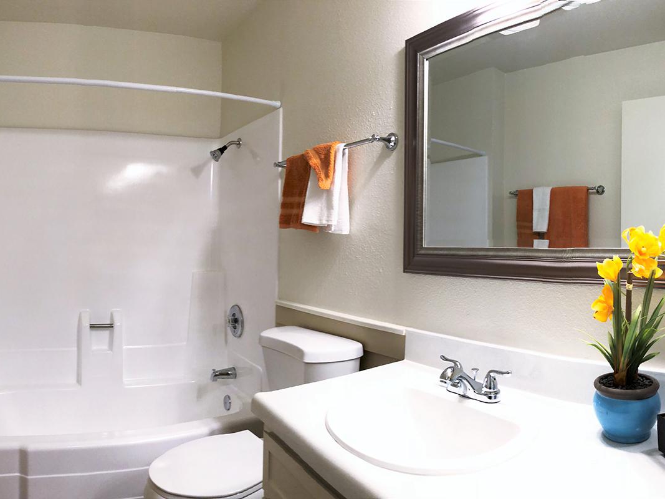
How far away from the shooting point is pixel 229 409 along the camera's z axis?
2481 mm

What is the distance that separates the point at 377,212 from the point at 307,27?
0.94m

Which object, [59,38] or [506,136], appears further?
[59,38]

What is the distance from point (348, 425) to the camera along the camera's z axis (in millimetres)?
1046

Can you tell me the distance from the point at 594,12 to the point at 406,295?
35.0 inches

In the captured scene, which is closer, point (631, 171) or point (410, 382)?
point (631, 171)

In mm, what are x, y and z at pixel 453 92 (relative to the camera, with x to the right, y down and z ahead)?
(349, -455, 1413)

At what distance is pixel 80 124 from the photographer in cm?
278

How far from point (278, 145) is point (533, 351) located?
1.51 m

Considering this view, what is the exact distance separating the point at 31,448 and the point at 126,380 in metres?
1.00

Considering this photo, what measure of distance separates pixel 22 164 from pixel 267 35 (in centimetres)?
153

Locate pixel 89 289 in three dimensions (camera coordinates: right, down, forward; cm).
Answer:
(-139, 23, 280)

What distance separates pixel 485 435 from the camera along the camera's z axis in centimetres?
105

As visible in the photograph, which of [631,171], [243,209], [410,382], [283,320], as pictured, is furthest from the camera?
[243,209]

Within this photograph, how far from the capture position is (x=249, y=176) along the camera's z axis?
2.59 meters

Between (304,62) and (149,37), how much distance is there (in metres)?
1.34

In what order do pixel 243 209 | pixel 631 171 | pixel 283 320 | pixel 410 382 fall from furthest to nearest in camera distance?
pixel 243 209 → pixel 283 320 → pixel 410 382 → pixel 631 171

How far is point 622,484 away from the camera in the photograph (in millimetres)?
741

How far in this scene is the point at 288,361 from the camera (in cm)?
171

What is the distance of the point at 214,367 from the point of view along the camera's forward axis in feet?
9.55

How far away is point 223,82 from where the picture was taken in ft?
10.0

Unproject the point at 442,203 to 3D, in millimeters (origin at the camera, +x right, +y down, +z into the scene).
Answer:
(326, -137, 1445)
